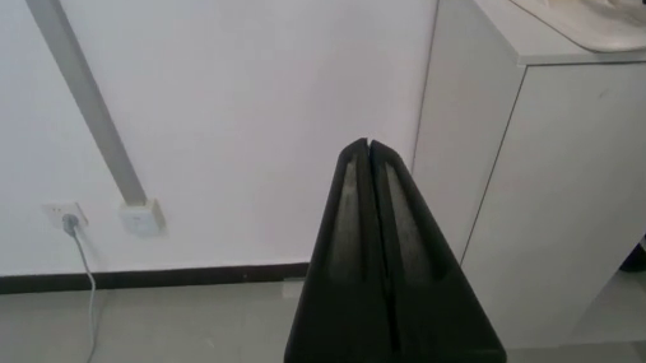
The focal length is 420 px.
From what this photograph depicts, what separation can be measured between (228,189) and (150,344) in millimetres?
493

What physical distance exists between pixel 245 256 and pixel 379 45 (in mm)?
683

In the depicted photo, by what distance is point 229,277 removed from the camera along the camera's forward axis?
119.4cm

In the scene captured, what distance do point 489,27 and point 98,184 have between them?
857mm

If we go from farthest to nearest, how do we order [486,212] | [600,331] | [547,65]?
[600,331] → [486,212] → [547,65]

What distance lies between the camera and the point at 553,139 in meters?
0.481

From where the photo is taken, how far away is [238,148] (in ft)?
2.915

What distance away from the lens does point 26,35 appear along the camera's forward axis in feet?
2.313

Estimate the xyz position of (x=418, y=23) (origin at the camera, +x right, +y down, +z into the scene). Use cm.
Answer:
(16.5, -27.4, 71.1)

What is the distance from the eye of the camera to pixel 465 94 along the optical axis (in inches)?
22.94

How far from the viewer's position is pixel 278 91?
796 millimetres

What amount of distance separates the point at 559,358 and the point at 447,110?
77.9cm

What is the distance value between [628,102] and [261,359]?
966mm

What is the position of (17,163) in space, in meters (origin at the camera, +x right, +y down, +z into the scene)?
(-0.647, -0.038, 0.896)

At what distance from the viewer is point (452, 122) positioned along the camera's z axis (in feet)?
2.119

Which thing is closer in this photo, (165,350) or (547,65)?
(547,65)

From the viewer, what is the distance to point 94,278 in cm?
118.3

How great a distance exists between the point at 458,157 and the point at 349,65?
0.268 m

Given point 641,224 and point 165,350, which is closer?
point 641,224

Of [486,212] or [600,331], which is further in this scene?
[600,331]

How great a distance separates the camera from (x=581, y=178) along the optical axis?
0.533 metres

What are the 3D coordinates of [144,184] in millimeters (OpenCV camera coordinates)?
(-401, 5, 948)

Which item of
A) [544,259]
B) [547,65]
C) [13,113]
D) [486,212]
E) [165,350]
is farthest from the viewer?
[165,350]
